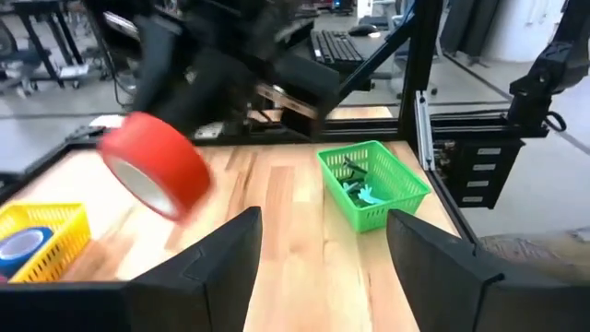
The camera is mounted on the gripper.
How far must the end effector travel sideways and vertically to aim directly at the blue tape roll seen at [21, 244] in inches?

13.9 in to the left, 6.2 in down

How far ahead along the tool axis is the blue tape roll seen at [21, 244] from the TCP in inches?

8.5 in

